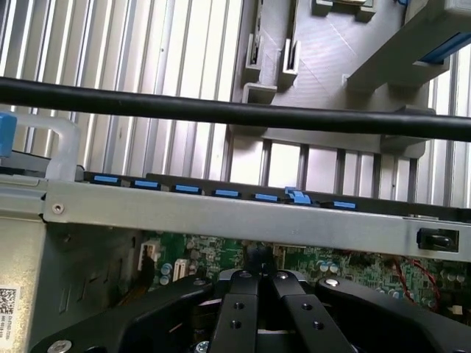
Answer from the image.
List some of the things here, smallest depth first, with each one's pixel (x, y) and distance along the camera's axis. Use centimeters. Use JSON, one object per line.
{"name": "gray plastic bracket", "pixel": [252, 93], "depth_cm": 26.7}
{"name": "green circuit board", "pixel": [210, 255], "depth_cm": 27.2}
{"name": "red wire", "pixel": [402, 280], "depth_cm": 27.4}
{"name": "gray plastic bracket", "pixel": [252, 71], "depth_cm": 28.1}
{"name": "gray plastic bracket", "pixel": [287, 76], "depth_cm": 28.2}
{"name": "gray plastic bracket", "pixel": [389, 144], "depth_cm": 29.8}

